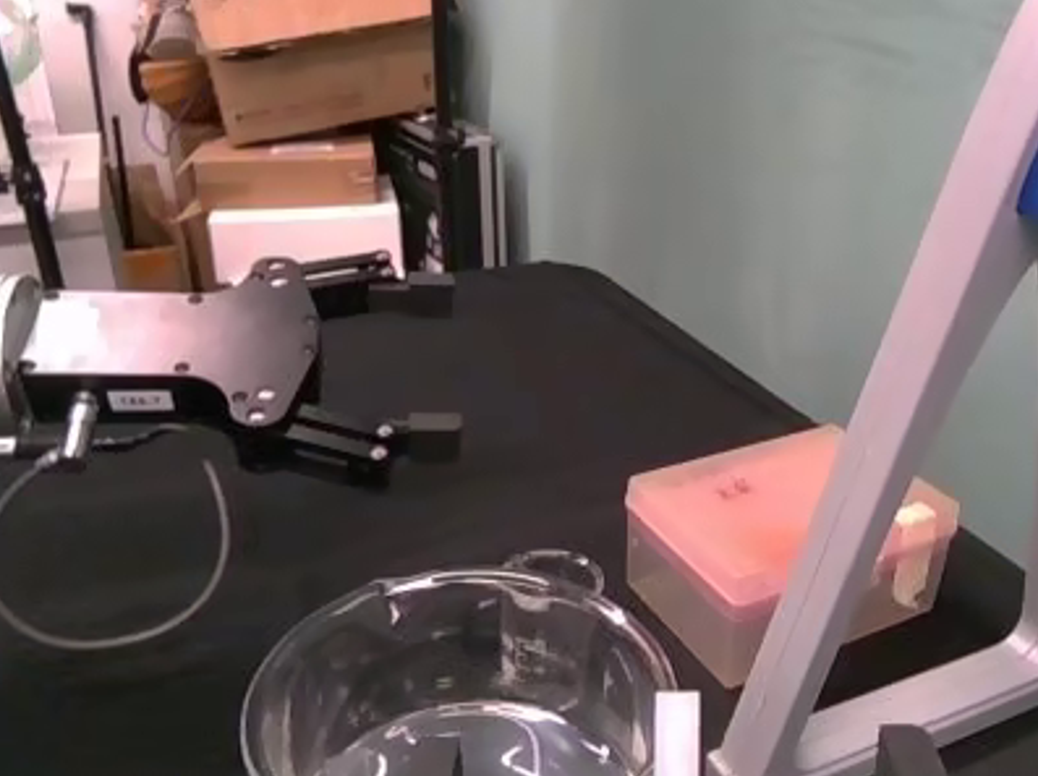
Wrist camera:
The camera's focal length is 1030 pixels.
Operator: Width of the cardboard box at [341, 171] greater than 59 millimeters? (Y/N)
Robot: Y.
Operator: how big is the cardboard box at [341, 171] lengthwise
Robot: 296 millimeters.
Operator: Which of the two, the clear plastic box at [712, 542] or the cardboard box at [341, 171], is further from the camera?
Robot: The cardboard box.
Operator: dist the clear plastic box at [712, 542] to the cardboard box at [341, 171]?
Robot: 1501 millimeters.
